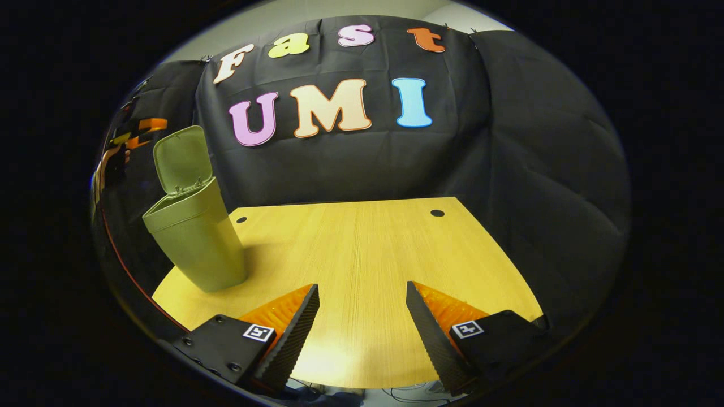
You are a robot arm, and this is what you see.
Of the pair the point at (x=293, y=89) and the bare table at (x=362, y=248), the one farther out is the point at (x=293, y=89).
Measured from the camera, the closer of the point at (x=356, y=240) and the point at (x=373, y=109) is the point at (x=356, y=240).
Between the point at (x=461, y=189) and the point at (x=422, y=241), the one that comes first in depth is the point at (x=422, y=241).
From the viewpoint of this photo, the point at (x=494, y=170) is 0.74 m away.
The straight-line distance between the point at (x=373, y=109) and the bare table at (x=362, y=248) is 0.65 m.
